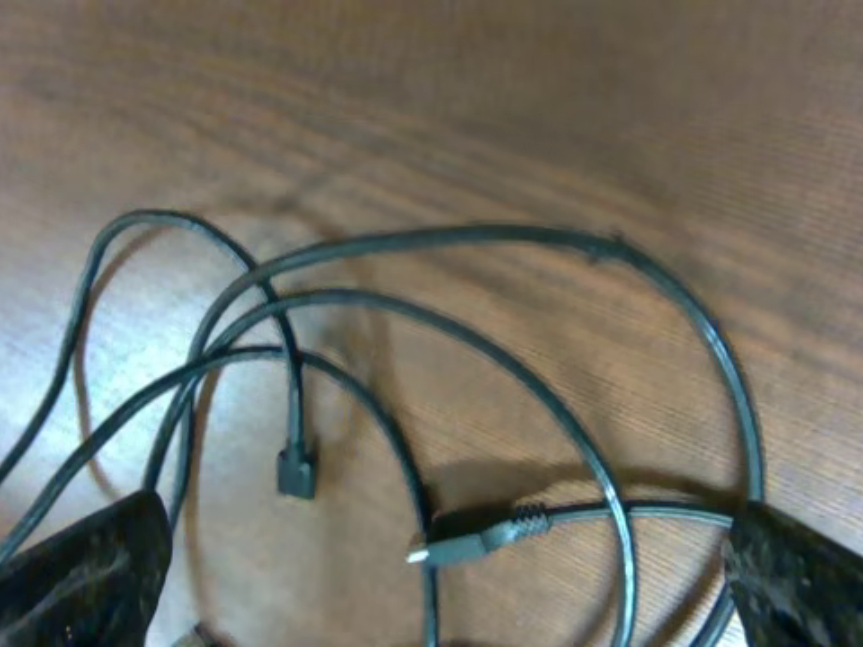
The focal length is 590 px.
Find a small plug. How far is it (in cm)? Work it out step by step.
Location: (468, 532)
Opposite edges: (411, 547), (547, 518)
Span in the image = sqrt((547 - 411)**2 + (547 - 518)**2) = 139 px
Physical span ~ 5.0 cm
Distance = focal length * physical span / span in the image = 590 * 5.0 / 139 = 21.2 cm
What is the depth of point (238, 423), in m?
0.26
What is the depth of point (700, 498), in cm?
18.9
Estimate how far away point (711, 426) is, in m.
0.19
